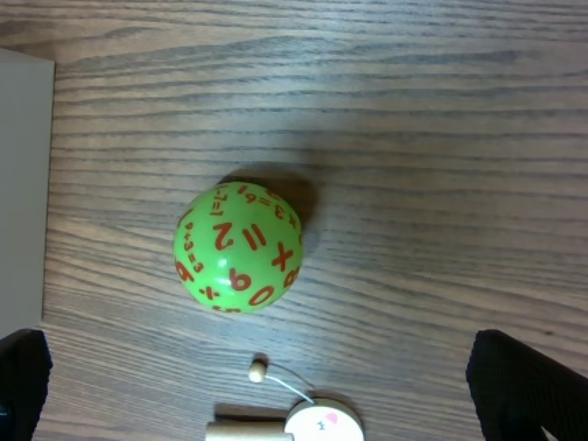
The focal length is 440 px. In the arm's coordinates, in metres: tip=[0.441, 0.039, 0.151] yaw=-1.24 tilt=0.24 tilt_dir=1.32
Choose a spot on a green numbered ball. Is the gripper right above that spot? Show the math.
Green numbered ball: at (239, 224)
Spot straight below the gripper: (311, 174)
Gap right in the picture ≈ -0.027 m
Gap up in the picture ≈ -0.010 m
Picture right, in the arm's axes = (cos(yaw), sin(yaw)) = (cos(-1.24), sin(-1.24)) = (0.325, -0.946)
Picture up, in the arm's axes = (-sin(yaw), cos(yaw)) = (0.946, 0.325)
Move = gap right * picture right + gap up * picture up = -0.027 * (0.325, -0.946) + (-0.010) * (0.946, 0.325) = (-0.018, 0.022) m
New position = tip + move = (0.441, 0.039) + (-0.018, 0.022) = (0.423, 0.061) m
Length of the move = sqrt((-0.018)^2 + 0.022^2) = 0.028 m
Lined up (within 0.02 m)? 0.028 >= 0.02, so no
